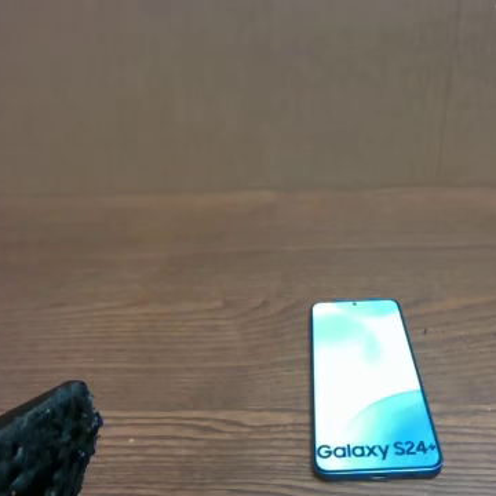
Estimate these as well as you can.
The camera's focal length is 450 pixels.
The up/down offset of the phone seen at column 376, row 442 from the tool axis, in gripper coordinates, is 14.8 cm down.
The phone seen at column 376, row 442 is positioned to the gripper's right.
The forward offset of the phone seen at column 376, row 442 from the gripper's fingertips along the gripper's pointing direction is 11.7 cm.
